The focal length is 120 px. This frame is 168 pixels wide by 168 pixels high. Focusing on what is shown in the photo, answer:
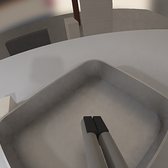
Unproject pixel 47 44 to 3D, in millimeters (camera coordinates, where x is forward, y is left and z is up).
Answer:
(1661, 538, 603)

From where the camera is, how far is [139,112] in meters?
0.179

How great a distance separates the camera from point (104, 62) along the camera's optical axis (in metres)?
0.205

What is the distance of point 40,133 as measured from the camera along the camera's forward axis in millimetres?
163

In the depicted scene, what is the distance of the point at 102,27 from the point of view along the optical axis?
1470mm

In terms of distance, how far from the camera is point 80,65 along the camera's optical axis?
0.667 feet

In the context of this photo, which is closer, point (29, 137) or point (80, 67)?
point (29, 137)

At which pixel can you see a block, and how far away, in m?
(5, 106), 0.169 m

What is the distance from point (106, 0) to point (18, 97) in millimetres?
1523

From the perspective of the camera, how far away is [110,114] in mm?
182

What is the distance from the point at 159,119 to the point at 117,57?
0.602 ft

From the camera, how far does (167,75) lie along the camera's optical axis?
0.777ft

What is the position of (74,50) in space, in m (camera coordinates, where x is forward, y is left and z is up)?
(0.331, 0.025, 0.095)

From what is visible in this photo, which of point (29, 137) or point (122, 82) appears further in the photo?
point (122, 82)

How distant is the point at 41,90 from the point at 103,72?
11.7 centimetres

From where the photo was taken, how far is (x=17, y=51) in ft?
5.156

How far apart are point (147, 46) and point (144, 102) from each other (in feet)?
0.781

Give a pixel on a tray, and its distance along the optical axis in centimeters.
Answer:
[60, 112], 18.9 centimeters
